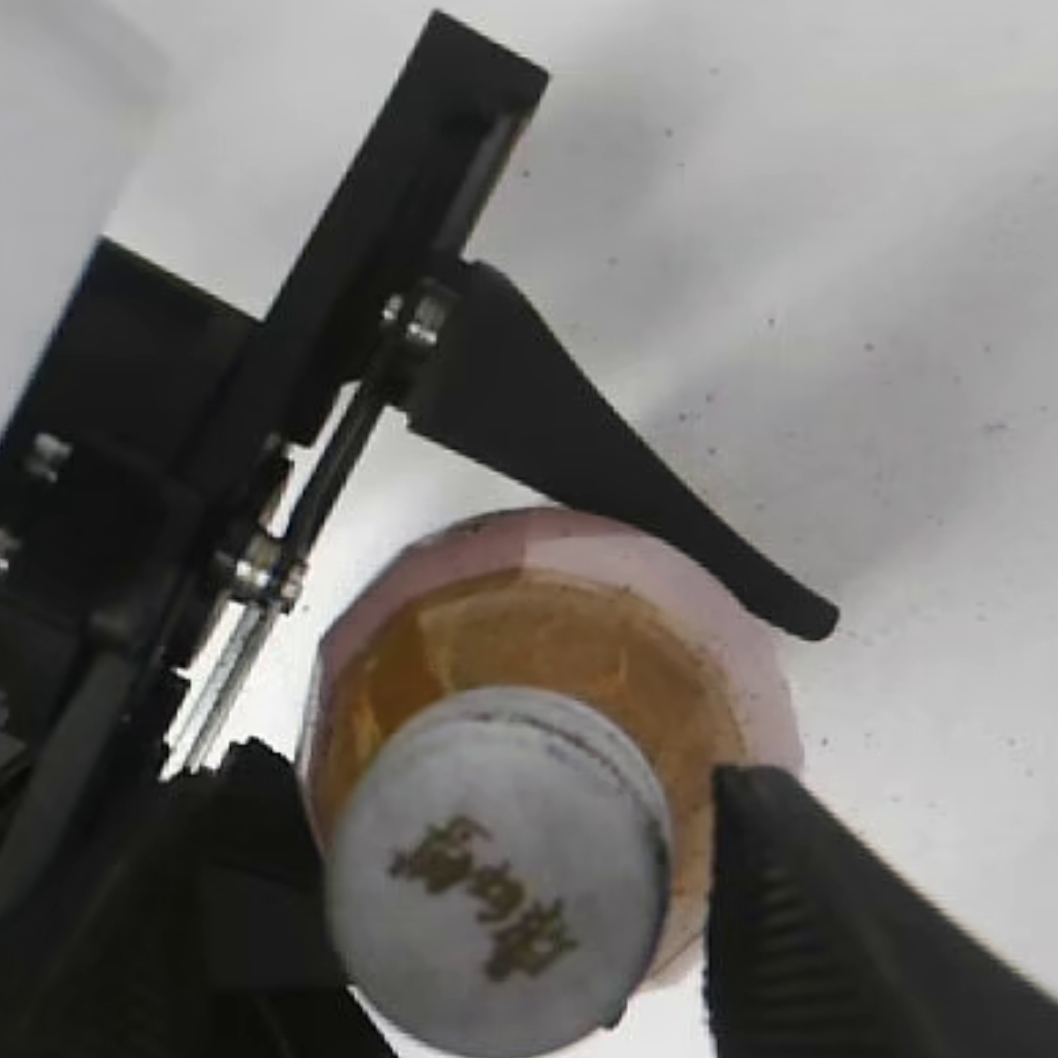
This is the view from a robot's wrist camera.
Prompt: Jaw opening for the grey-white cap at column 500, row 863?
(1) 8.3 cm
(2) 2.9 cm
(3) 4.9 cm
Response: 2

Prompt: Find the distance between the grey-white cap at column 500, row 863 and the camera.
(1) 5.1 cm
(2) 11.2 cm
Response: 2

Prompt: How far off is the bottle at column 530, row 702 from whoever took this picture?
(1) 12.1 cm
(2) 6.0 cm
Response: 1

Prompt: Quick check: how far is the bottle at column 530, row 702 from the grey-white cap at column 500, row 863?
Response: 1.6 cm

